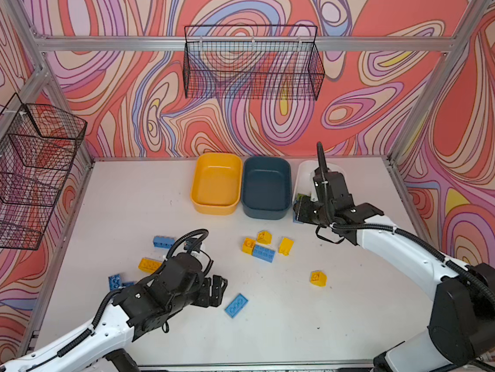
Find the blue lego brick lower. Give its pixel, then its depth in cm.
(239, 302), 87.8 cm
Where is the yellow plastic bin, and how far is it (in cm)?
(217, 179), 116.2 cm
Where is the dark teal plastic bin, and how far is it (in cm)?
(267, 182), 114.9 cm
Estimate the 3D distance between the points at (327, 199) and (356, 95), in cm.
57.3
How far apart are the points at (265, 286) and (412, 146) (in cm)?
77.5
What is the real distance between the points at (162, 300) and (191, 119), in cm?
72.5
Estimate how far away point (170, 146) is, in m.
1.25
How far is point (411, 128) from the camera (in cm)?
116.7
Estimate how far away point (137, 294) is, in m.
0.57
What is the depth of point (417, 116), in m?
1.12
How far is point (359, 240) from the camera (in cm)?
61.9
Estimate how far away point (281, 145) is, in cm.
125.3
